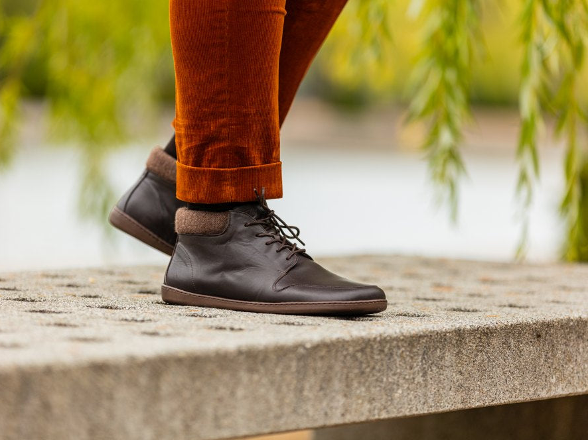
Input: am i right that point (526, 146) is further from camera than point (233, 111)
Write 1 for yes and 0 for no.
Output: 1
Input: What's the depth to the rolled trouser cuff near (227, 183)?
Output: 5.5 ft
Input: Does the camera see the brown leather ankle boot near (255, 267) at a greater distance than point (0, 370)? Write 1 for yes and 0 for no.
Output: 1
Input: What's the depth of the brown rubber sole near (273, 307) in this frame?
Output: 5.5 ft
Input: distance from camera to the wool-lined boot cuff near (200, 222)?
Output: 5.7 ft
